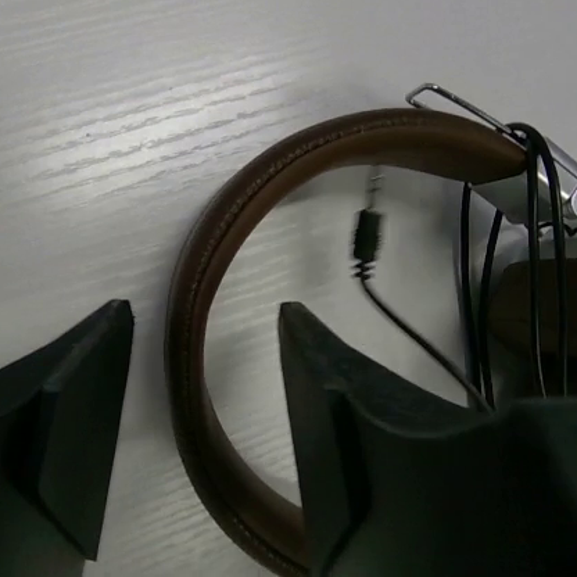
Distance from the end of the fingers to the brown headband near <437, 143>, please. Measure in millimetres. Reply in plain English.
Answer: The brown headband near <437, 143> lies roughly 79mm from the fingertips.
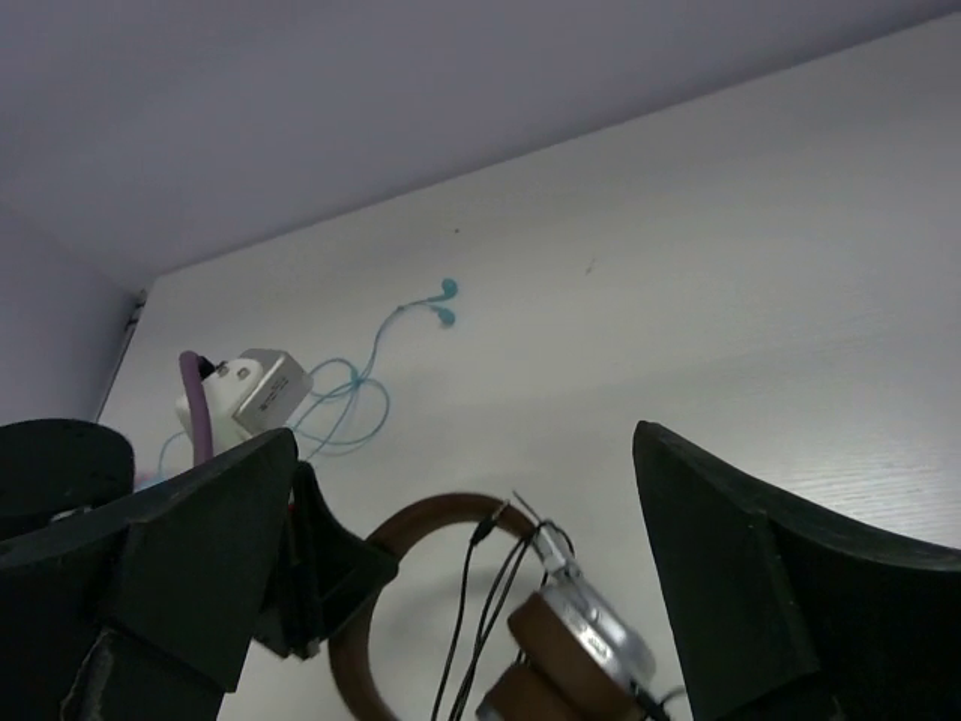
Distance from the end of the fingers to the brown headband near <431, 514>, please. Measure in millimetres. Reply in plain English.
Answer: The brown headband near <431, 514> lies roughly 229mm from the fingertips.
